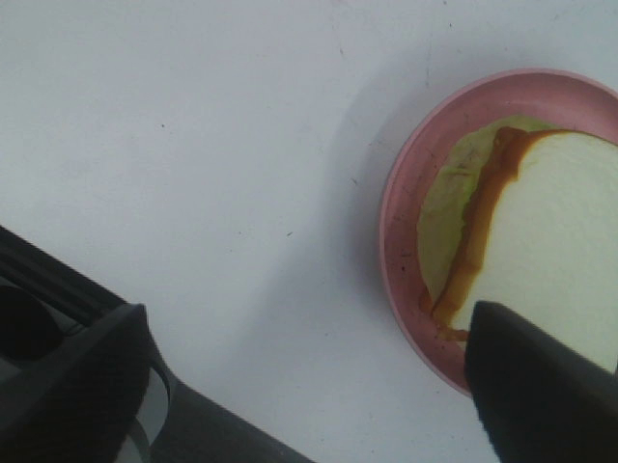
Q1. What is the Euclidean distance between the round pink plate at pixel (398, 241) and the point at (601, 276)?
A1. 0.118 metres

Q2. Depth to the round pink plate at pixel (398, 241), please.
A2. 0.315 metres

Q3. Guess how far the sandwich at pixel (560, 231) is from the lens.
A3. 0.282 metres

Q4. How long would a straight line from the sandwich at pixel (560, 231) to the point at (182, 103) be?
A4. 0.239 metres

